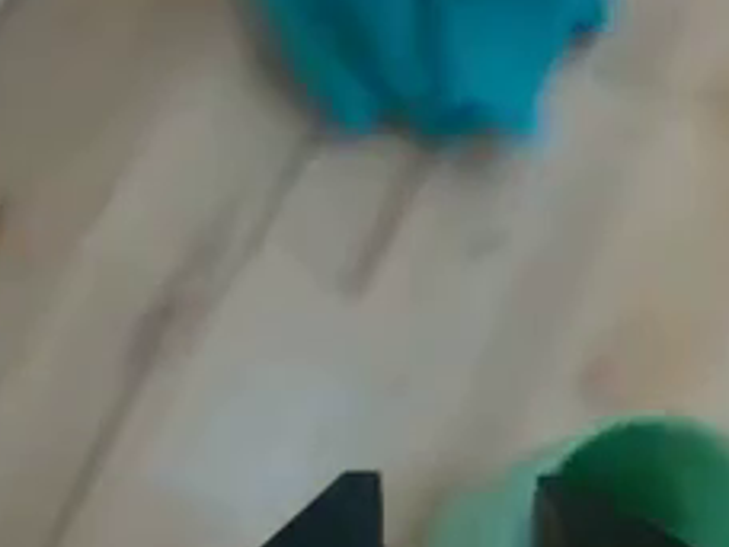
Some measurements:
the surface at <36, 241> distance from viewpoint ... 361 millimetres
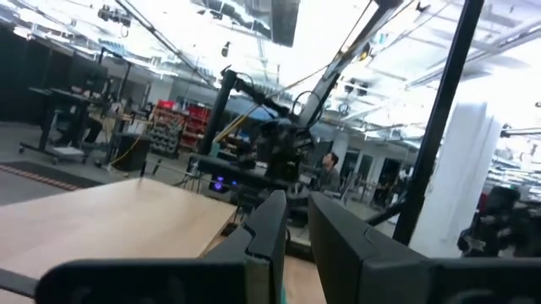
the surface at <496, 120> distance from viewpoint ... 3295 millimetres
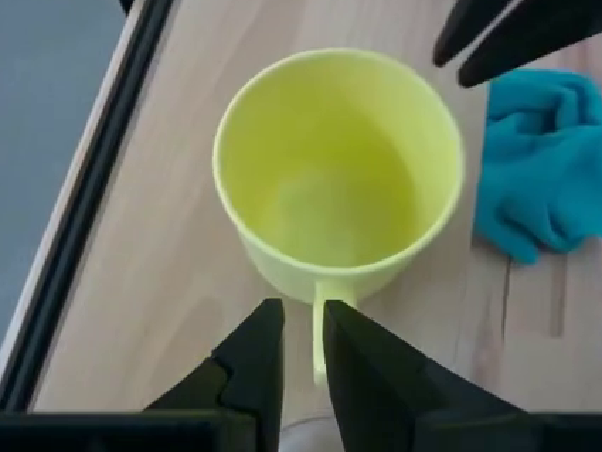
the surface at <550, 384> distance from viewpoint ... 359 millimetres
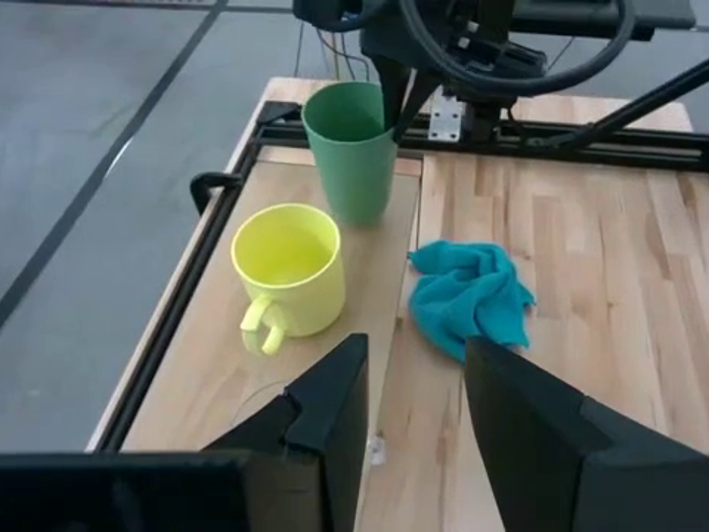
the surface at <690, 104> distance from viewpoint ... 792 millimetres
